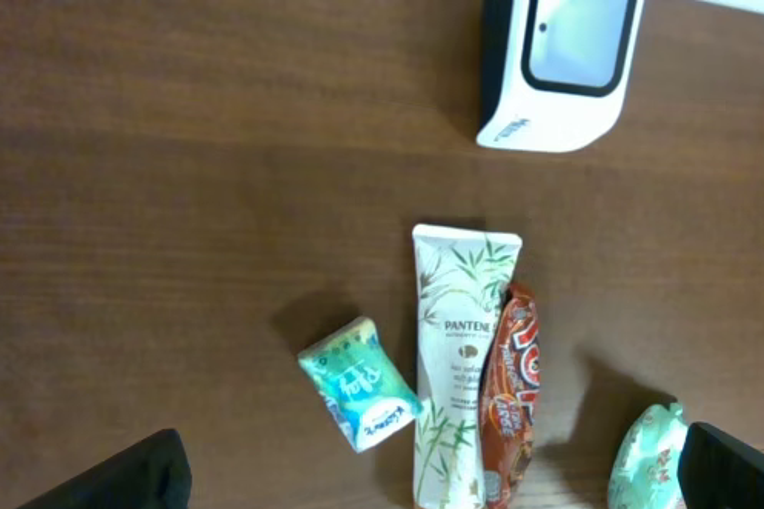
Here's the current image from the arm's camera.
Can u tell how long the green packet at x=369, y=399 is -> 74 mm
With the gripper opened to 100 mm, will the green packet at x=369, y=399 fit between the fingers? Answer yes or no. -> Yes
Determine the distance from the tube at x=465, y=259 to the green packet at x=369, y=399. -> 111 mm
